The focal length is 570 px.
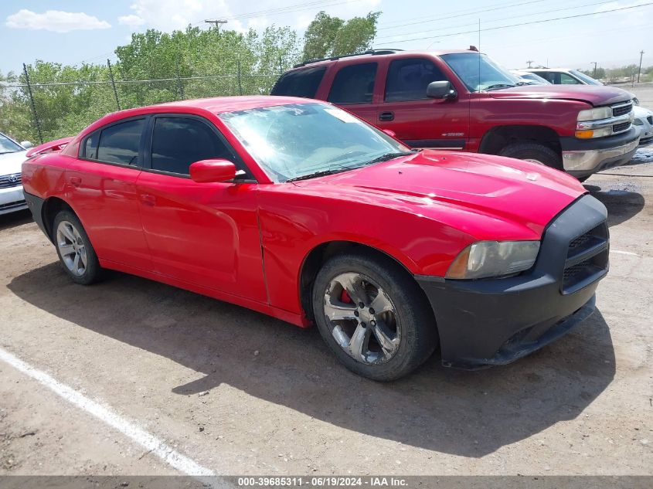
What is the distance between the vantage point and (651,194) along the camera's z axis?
24.6 feet

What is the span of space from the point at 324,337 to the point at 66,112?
4293 cm

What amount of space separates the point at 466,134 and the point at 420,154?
107 inches

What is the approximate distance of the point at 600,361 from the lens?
337 cm

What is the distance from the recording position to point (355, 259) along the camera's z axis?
3184 mm

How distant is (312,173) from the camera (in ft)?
12.3

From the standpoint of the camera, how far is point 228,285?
13.0 ft

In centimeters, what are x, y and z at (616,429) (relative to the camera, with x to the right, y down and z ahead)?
(141, 90, 275)

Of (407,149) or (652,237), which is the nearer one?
(407,149)

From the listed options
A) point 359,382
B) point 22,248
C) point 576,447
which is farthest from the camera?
point 22,248

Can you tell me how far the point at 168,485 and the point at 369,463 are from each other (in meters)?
0.93

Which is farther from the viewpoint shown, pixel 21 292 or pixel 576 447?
pixel 21 292

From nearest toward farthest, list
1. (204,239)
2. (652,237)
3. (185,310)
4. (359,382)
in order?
(359,382), (204,239), (185,310), (652,237)

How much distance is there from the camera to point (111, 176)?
4.62m

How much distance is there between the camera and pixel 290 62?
3198cm

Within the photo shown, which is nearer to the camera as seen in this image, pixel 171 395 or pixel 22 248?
pixel 171 395

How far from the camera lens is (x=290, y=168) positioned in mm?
3771

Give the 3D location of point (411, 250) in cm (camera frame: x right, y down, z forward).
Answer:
(44, 3, 291)

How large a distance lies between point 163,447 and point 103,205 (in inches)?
99.3

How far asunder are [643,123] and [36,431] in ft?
32.4

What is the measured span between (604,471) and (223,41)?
35.5 meters

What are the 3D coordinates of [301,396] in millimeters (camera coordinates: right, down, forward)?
(-143, 878, 3264)

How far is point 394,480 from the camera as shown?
2533mm
